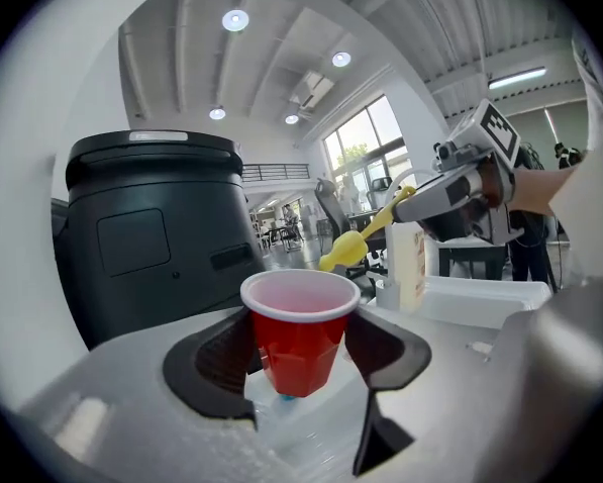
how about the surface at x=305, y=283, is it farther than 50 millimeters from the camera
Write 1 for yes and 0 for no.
1
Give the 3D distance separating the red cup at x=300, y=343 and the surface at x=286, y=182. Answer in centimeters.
About 667.6 centimeters
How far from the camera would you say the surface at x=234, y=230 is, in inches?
About 15.9 inches
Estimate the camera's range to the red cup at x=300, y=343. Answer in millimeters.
About 79 millimeters
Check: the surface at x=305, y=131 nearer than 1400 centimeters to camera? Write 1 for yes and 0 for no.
1
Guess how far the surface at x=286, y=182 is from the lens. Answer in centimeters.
About 620.2 centimeters
